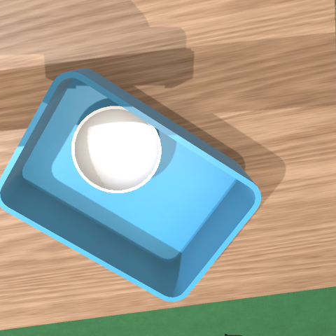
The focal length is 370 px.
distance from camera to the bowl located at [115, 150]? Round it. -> 39 cm
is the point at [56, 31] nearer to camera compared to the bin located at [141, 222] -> Yes
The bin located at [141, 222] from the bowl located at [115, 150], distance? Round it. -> 9 cm
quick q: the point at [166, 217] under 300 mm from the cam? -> No
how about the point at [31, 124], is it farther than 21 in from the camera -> No
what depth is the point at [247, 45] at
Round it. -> 37 cm
